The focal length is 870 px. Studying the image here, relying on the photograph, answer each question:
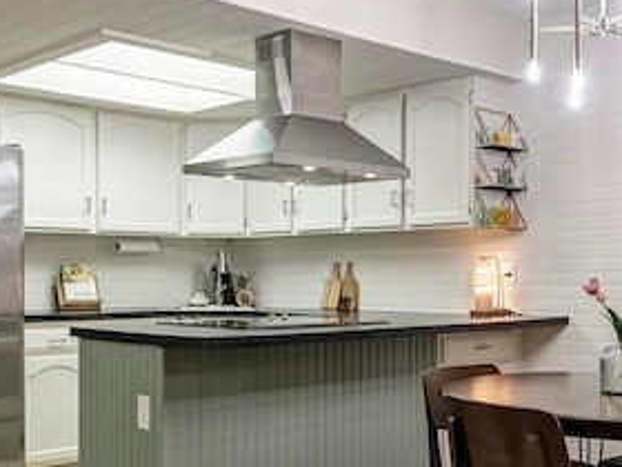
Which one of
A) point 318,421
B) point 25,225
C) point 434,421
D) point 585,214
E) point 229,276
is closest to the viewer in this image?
point 434,421

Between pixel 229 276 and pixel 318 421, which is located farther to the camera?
pixel 229 276

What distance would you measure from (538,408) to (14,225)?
323 centimetres

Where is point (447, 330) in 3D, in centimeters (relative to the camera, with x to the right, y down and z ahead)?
(64, 45, 403)

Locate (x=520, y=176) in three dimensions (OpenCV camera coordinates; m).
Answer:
(1.17, -0.31, 4.76)

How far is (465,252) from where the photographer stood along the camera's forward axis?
502cm

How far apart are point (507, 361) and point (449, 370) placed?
4.73 ft

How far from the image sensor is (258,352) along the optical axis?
354 cm

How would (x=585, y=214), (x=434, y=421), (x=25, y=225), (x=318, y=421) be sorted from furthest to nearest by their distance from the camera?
1. (x=25, y=225)
2. (x=585, y=214)
3. (x=318, y=421)
4. (x=434, y=421)

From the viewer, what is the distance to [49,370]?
511 centimetres

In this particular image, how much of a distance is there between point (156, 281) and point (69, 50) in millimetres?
2464

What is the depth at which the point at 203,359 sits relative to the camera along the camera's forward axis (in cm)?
335

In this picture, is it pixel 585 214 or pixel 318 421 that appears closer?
pixel 318 421

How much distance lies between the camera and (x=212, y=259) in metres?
6.62

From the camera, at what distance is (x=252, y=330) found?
3.44 m

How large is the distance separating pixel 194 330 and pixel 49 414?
2.00 metres

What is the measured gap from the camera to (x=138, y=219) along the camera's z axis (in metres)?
5.85

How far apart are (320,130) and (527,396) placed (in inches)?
68.5

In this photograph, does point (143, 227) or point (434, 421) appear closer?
point (434, 421)

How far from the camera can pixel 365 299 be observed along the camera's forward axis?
5616 millimetres

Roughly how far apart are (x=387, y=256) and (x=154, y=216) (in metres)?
1.62

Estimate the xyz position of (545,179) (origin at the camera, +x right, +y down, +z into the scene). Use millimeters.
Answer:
(1285, -297, 4671)

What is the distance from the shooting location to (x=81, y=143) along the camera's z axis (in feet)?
18.4
